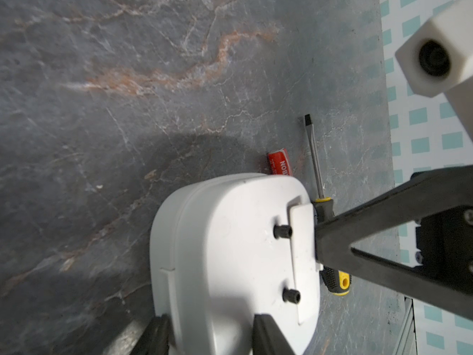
- Which side of the fingers is the screwdriver near (314, 154) on, and how far over? In centimetres, please.
- It's 10.0 cm right.
- hand lined up w/ the alarm near (224, 246) to within 1.7 cm? Write 1 for yes and 0 for no.
- 0
- Along the gripper's pointing direction, would the screwdriver near (314, 154) lie beyond a 40 cm advance? Write 1 for yes and 0 for no.
- 0
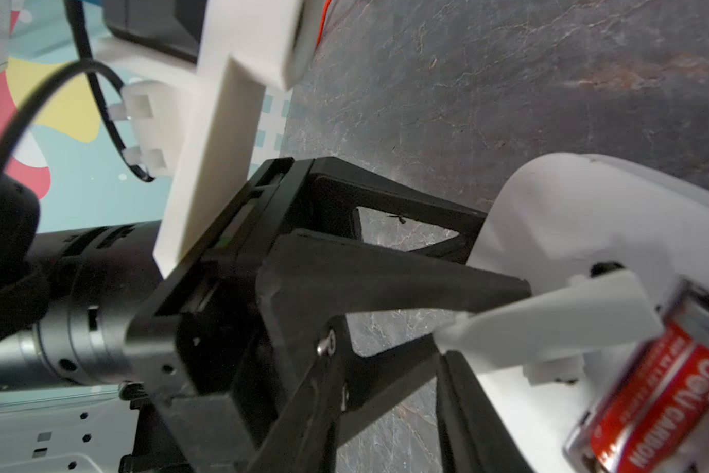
- Which side of the fingers is the battery near (666, 383) on, and how far over? In centimetres, please.
- It's 6.6 cm right.
